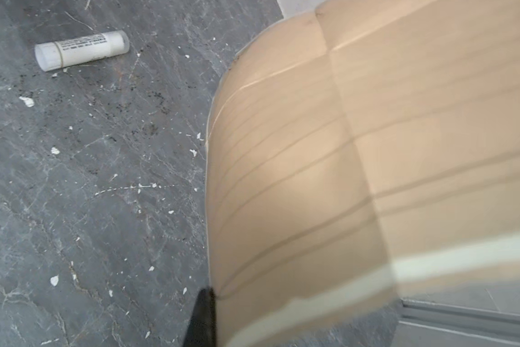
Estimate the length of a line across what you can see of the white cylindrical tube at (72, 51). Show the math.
Real size ~ 9.8 cm
Edge pixels: (36, 58), (128, 42)
Apparent size = sqrt((128 - 36)**2 + (58 - 42)**2) = 93 px
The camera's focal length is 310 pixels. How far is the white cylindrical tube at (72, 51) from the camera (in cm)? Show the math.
Depth = focal length * real size / apparent size = 310 * 9.8 / 93 = 32.7 cm
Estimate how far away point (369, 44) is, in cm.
8.4
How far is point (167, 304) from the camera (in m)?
0.340
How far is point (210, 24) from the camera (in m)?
0.494
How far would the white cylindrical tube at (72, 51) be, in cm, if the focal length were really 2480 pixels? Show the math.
Depth = focal length * real size / apparent size = 2480 * 9.8 / 93 = 261.3 cm
